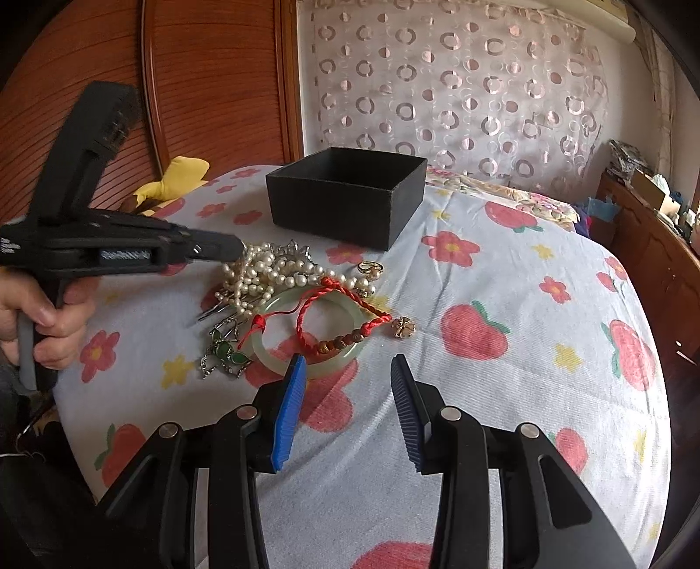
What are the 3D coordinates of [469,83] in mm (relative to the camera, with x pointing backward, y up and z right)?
(-1290, 1465, 834)

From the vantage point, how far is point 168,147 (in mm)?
654

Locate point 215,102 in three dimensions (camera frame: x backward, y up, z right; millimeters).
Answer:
(-739, 738, -508)

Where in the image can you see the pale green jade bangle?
(306, 332)

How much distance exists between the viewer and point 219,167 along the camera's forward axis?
90.3cm

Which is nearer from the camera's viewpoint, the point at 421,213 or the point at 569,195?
the point at 421,213

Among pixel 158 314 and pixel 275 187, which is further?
pixel 275 187

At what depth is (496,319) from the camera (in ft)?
0.558

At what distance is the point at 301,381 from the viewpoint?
0.348 ft

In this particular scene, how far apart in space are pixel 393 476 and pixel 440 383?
58mm

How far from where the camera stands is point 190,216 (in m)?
0.312

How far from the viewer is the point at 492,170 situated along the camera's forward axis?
1.648 metres

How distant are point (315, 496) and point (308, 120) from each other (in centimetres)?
247.6

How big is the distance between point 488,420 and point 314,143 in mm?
2449

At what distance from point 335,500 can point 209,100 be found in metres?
1.148

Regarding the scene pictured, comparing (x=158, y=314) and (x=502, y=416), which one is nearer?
(x=502, y=416)

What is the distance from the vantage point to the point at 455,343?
15.8 cm

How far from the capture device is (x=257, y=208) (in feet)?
1.020
